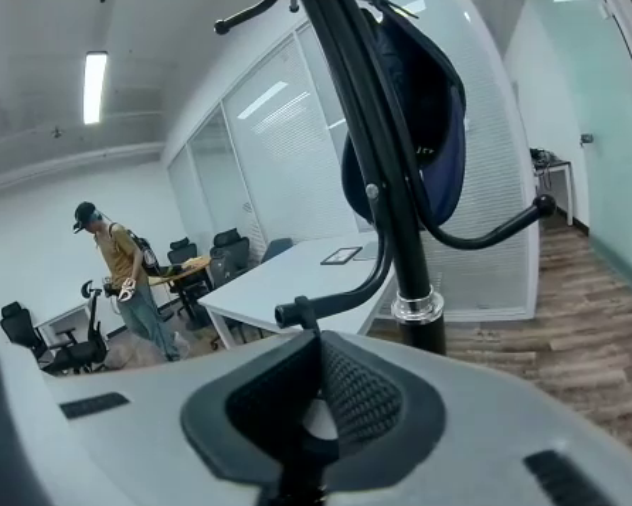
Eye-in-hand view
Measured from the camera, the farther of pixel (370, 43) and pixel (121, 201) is pixel (121, 201).
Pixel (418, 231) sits 0.18 m from the camera.
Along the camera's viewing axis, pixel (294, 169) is 1.66 m out.
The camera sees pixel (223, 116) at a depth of 1.93 m.
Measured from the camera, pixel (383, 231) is 0.18 m away.
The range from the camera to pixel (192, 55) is 1.81 m.
